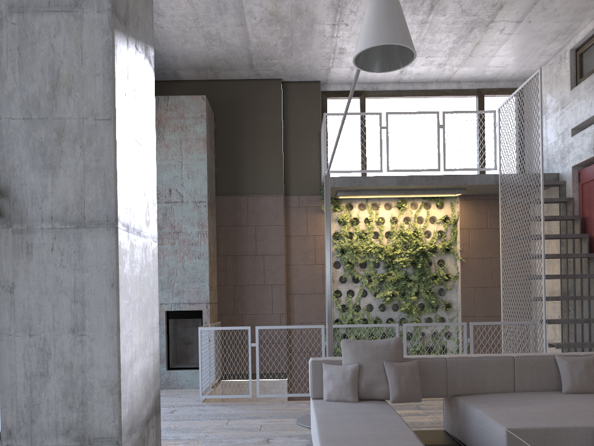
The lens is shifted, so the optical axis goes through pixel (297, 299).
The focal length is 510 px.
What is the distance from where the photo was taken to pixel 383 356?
4.46 meters

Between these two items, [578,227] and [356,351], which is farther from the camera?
[578,227]

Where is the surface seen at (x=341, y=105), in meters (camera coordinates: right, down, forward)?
(0.79, -3.41, 8.95)

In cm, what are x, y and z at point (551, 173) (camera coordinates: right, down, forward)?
(398, -197, 795)

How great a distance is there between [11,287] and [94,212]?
0.37 meters

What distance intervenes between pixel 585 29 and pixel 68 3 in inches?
308

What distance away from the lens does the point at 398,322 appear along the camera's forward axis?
893 cm

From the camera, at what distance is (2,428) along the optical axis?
1.70 meters

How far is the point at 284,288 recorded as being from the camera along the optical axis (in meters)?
8.67

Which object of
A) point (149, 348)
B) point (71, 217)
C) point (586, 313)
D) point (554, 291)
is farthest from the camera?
point (554, 291)

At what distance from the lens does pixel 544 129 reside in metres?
8.37

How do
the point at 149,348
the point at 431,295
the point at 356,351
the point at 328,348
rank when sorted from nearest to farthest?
1. the point at 149,348
2. the point at 356,351
3. the point at 328,348
4. the point at 431,295

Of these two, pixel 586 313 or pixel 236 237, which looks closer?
pixel 586 313

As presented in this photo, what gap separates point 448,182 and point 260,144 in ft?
10.5

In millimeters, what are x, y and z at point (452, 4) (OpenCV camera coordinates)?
(2006, -3815, 6577)

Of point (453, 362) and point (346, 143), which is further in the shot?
point (346, 143)

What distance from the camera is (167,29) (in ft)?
23.1

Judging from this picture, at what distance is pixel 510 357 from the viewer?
15.3 ft

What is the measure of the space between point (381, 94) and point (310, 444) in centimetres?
665

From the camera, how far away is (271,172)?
8.68 meters

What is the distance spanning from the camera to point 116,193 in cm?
171

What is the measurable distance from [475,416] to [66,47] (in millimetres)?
3683

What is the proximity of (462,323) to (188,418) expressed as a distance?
3689 millimetres
